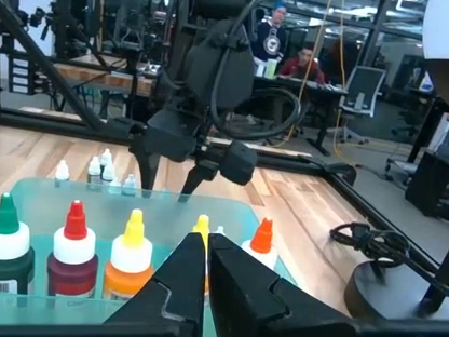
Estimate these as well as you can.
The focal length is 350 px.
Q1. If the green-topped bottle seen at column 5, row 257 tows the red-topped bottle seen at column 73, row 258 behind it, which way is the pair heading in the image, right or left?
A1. Left

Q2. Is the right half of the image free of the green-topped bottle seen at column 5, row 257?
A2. Yes

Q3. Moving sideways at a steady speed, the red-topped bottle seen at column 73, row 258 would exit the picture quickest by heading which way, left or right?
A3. Left

